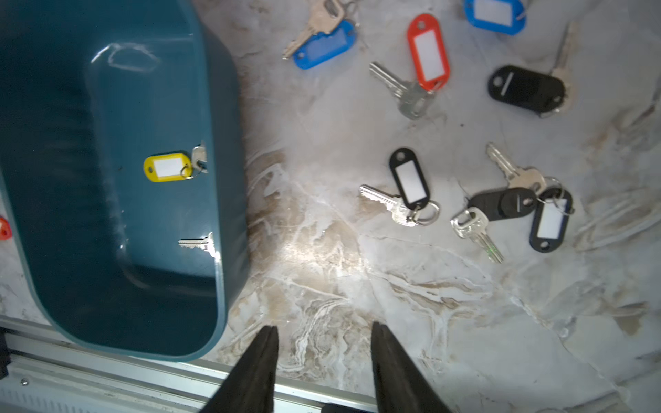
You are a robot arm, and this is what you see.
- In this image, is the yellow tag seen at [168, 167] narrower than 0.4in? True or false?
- false
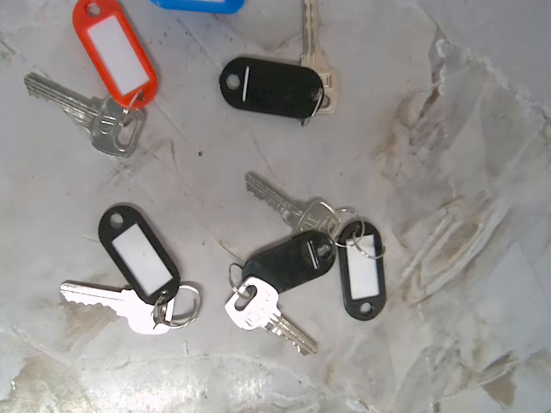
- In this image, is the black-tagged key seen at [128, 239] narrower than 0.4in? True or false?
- false
